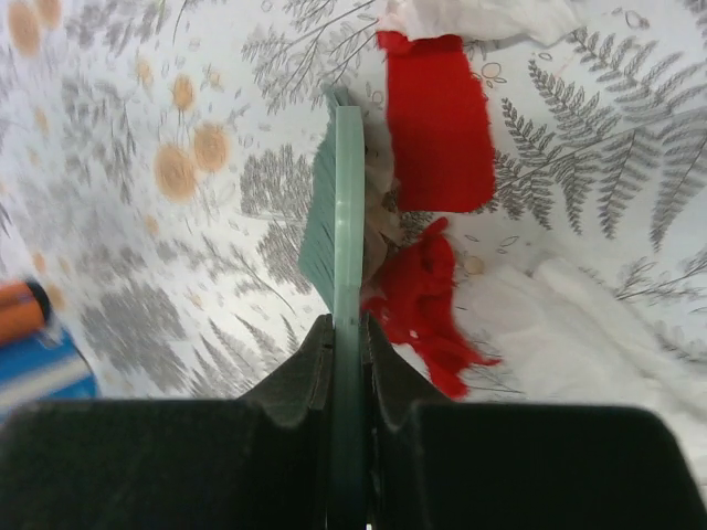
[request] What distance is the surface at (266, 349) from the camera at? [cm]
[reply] approximately 31.0 cm
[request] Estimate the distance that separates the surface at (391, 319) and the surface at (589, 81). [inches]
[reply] approximately 5.6 in
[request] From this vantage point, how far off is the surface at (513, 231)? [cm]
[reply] approximately 20.7 cm
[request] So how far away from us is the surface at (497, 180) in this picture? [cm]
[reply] approximately 20.3 cm
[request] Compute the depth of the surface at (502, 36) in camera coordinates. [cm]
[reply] approximately 18.4 cm
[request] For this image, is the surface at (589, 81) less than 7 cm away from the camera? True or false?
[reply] false
